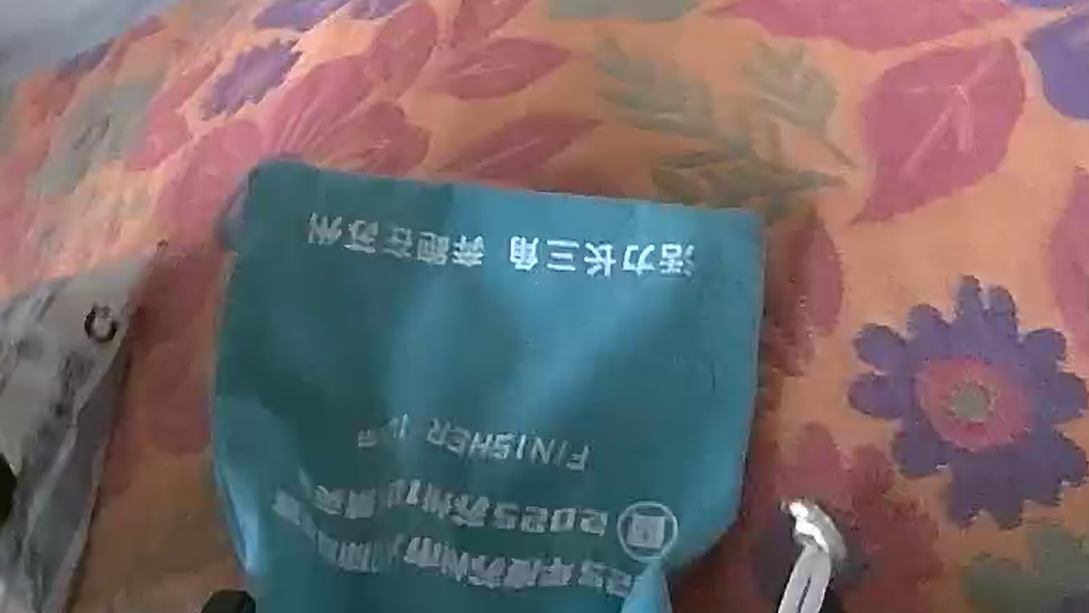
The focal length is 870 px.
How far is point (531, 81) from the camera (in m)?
0.22
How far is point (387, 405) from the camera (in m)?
0.14
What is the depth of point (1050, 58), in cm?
16.1
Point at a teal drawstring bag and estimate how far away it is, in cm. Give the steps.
Location: (485, 407)
Edge pixels: (234, 544), (668, 593)
Span in the image = sqrt((668 - 234)**2 + (593 - 544)**2) = 437 px
Physical span ~ 6.5 cm
Depth = focal length * physical span / span in the image = 870 * 6.5 / 437 = 12.9 cm
